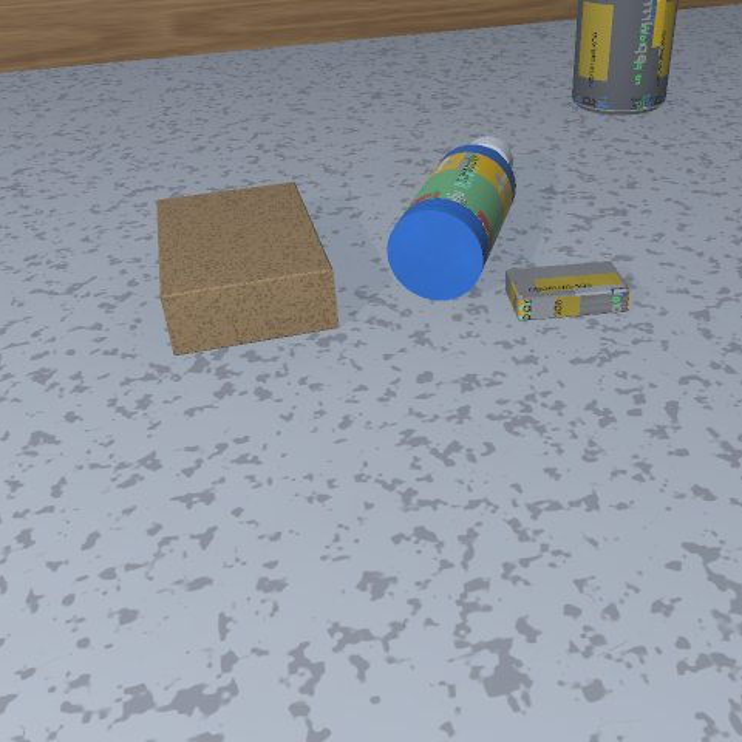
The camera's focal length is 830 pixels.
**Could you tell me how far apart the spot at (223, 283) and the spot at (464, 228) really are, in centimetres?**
11.2

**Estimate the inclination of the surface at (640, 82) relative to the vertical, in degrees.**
0

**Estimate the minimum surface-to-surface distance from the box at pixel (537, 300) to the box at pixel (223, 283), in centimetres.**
8.3

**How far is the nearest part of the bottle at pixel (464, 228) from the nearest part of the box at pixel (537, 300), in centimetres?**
1.0

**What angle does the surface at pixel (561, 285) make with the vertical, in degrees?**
90

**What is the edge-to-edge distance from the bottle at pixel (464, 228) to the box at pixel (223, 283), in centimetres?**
3.0

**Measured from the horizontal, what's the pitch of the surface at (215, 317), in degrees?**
90

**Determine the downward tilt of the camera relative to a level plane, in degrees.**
33

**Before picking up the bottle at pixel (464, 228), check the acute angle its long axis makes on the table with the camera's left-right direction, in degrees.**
72

